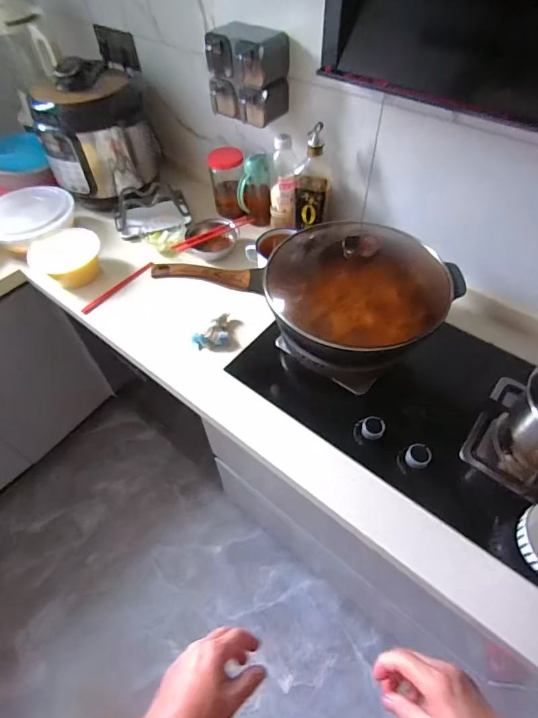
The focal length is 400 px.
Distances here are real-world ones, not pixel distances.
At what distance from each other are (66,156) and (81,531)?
129.2 cm

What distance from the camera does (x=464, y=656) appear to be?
3.478 feet

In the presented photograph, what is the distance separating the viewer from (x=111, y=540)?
4.925ft

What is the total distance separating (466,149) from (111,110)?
0.924m

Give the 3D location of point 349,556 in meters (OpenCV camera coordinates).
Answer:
(0.258, 0.632, 1.285)

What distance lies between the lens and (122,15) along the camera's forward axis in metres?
1.106

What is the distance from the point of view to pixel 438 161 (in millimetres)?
941

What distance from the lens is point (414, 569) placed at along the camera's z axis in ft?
2.050

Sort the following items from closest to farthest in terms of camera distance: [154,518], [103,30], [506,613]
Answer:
1. [506,613]
2. [103,30]
3. [154,518]

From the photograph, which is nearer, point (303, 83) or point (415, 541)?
point (415, 541)

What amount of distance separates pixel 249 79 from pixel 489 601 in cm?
106.5

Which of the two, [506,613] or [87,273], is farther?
[87,273]

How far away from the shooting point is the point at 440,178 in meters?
0.961

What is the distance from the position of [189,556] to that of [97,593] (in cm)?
31.0

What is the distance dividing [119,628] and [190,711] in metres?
1.134

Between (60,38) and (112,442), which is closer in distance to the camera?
(60,38)

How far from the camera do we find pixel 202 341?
2.867 ft

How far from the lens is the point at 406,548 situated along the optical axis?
0.638 metres

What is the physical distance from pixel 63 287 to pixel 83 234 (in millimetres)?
142

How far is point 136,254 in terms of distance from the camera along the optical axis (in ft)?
3.858

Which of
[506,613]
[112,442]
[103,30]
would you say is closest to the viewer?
[506,613]

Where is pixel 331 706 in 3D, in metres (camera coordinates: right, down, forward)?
(0.181, 0.998, 1.148)

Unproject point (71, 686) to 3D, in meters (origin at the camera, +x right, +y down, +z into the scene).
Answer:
(-0.596, 0.985, 1.206)
